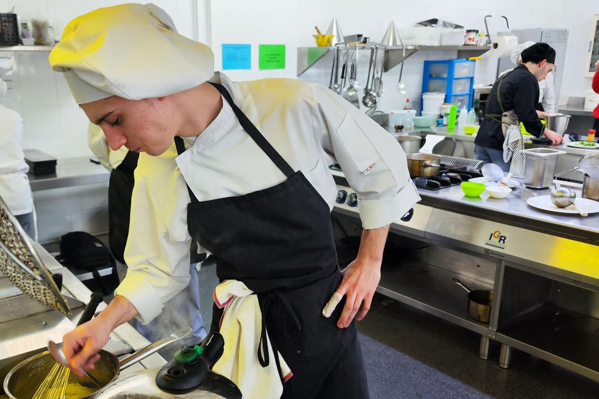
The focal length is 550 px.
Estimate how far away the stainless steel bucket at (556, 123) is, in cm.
419.5
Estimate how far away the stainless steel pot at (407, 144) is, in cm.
395.5
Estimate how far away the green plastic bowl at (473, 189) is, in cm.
275.8
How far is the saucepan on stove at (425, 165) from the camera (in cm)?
317.6
